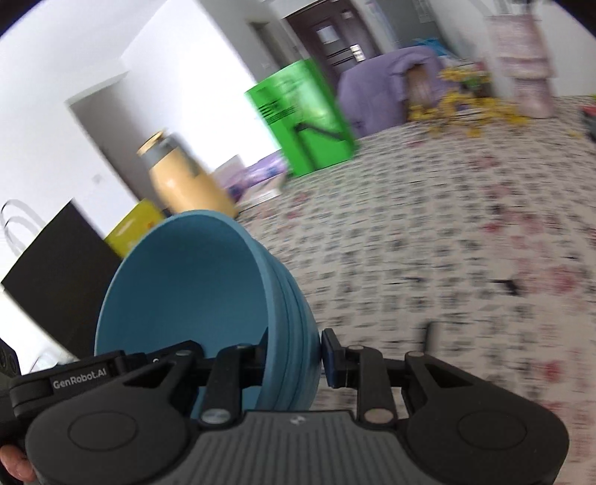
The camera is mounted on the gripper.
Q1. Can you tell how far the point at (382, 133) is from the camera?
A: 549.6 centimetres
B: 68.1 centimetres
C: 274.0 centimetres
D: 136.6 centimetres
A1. B

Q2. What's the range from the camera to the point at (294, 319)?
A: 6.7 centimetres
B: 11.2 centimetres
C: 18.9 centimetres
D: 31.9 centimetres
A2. B

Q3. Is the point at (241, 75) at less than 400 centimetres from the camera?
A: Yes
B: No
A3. A

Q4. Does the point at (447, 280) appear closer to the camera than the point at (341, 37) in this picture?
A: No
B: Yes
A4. B

